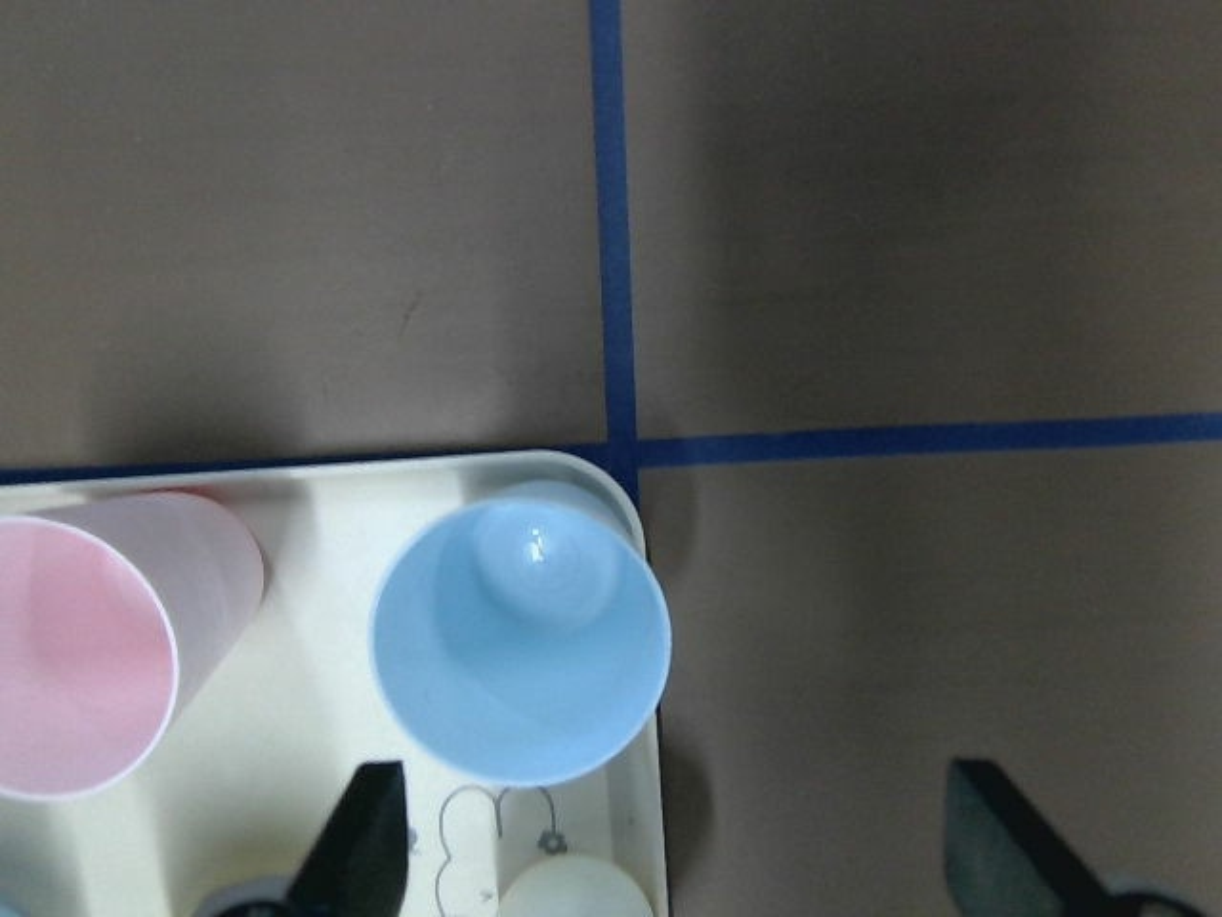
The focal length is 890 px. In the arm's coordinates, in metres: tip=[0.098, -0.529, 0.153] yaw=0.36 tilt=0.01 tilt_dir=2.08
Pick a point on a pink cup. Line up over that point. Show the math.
Pink cup: at (86, 650)
Where the gripper would land: (665, 651)
Offset right in the image ≈ -0.179 m
Offset up in the image ≈ -0.010 m
Image right, in the arm's axes = (cos(yaw), sin(yaw)) = (cos(0.36), sin(0.36)) = (0.936, 0.352)
Image up, in the arm's axes = (-sin(yaw), cos(yaw)) = (-0.352, 0.936)
Move = offset right × image right + offset up × image up = -0.179 × (0.936, 0.352) + (-0.010) × (-0.352, 0.936) = (-0.164, -0.072) m
New position = tip + move = (0.098, -0.529) + (-0.164, -0.072) = (-0.066, -0.601) m
Distance to move = √((-0.164)² + (-0.072)²) = 0.179 m
Lined up already (within 0.02 m)? 0.179 ≥ 0.02, so no
